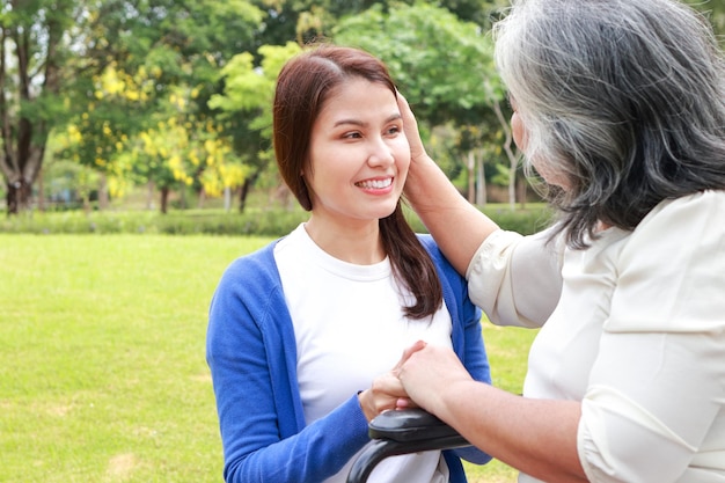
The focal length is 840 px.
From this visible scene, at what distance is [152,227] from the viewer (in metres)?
15.4

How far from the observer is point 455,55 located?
15.9 meters

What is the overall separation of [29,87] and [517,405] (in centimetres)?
2128

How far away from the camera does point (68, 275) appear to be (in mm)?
8938

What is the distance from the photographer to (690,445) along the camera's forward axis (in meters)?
1.12

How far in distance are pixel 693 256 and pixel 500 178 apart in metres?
39.0

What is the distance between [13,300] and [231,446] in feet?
21.8

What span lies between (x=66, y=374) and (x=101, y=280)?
131 inches

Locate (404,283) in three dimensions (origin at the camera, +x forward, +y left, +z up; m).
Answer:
(1.85, -0.09, -0.09)

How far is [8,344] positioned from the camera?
20.2 feet

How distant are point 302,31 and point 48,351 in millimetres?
15108

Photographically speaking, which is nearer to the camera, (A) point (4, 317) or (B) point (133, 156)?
(A) point (4, 317)

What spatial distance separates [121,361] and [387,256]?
4376 mm

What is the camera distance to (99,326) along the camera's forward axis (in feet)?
22.3

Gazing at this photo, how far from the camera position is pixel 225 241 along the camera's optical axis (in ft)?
40.0

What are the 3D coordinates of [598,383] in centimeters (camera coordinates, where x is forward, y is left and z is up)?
(116, -32, -20)

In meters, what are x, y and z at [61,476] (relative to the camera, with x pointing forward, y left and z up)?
(3.89, 1.39, -1.09)

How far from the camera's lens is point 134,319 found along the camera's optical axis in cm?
706

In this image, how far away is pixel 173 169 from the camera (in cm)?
2759

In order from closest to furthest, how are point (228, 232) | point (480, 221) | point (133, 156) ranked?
1. point (480, 221)
2. point (228, 232)
3. point (133, 156)

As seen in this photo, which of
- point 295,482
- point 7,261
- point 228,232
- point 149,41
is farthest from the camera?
point 149,41

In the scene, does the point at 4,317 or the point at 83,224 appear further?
the point at 83,224

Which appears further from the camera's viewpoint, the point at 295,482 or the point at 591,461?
the point at 295,482
